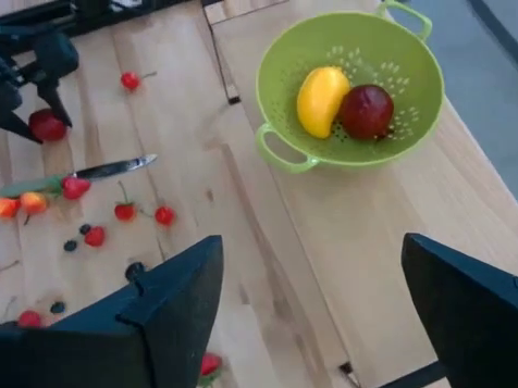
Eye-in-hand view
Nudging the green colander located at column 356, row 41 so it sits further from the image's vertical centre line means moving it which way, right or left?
right
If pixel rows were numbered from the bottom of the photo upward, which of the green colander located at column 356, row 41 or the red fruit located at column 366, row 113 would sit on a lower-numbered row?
the red fruit
